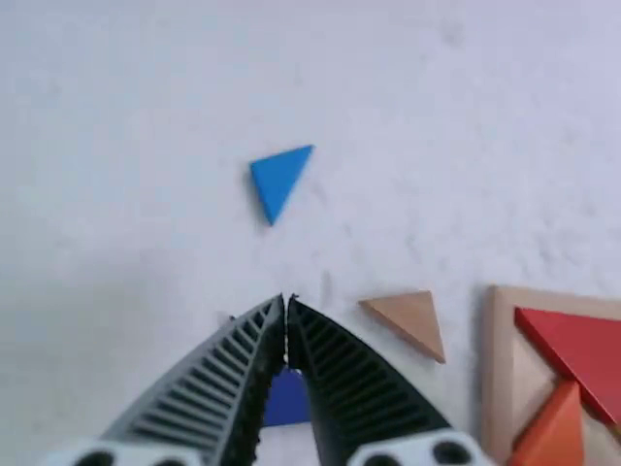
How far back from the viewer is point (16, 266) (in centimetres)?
18.8

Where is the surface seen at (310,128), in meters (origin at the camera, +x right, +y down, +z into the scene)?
(0.000, -0.055, 0.226)

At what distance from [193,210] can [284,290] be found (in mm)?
57

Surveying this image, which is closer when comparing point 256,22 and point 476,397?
point 476,397

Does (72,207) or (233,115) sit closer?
(72,207)

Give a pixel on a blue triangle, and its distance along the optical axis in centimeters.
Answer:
(277, 180), 20.7 centimeters

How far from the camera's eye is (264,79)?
232mm

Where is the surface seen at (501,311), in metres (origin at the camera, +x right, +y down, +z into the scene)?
(0.090, 0.036, 0.207)

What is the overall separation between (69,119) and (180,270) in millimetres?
93

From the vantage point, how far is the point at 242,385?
0.09 m

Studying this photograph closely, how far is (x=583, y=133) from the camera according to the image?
0.25 m

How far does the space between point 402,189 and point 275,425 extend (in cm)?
12.5

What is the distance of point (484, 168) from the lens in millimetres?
232

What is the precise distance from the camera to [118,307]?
189 millimetres

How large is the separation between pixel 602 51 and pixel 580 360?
18.9cm

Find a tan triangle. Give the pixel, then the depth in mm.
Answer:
(413,320), 195 mm

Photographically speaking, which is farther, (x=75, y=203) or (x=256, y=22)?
(x=256, y=22)

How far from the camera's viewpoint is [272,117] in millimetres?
225

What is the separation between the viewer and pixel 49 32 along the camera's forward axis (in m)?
0.23
